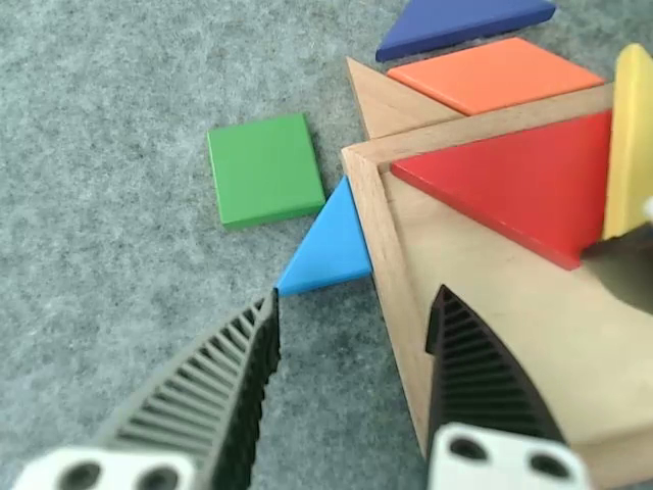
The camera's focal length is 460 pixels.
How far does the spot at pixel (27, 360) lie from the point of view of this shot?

13.3 centimetres.

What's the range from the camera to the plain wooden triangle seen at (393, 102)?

14.9 centimetres.

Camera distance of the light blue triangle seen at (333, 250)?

13.2 centimetres.

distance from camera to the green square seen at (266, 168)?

14.1 centimetres.

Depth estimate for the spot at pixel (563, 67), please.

15.5 centimetres.

